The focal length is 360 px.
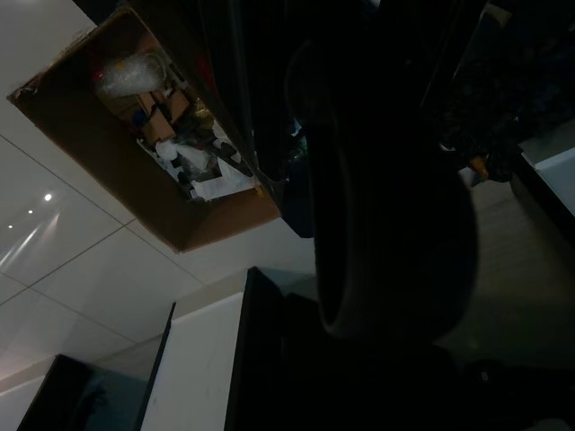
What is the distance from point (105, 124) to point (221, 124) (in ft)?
0.665

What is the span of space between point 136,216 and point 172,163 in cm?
10.7

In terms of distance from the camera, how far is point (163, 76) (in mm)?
483

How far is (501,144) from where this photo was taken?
0.485 meters

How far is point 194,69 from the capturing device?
1.300 feet

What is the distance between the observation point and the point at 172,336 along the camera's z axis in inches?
31.88

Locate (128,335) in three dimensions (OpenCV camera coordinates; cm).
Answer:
(-40.3, 29.4, 90.3)

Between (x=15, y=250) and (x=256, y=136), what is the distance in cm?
91.7

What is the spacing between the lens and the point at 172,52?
0.351 m

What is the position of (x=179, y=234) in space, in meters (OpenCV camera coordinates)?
(-0.173, 0.023, 0.571)

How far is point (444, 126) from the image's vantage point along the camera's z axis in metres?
0.507

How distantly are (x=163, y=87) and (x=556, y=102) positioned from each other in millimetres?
577

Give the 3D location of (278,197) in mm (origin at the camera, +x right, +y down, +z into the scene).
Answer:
(-12, -35, 530)

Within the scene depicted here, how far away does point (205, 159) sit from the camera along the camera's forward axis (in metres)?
0.534

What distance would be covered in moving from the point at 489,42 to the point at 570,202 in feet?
0.857

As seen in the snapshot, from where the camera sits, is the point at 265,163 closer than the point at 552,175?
Yes

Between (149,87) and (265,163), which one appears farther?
(149,87)

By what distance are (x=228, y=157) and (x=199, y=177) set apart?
6.4 cm

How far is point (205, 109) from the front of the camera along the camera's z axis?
0.519 m

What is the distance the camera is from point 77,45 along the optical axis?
0.417m

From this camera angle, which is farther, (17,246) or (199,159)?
(17,246)

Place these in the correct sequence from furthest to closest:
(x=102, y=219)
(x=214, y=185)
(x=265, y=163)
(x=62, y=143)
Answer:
1. (x=102, y=219)
2. (x=214, y=185)
3. (x=62, y=143)
4. (x=265, y=163)

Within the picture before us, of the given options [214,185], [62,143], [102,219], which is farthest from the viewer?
[102,219]
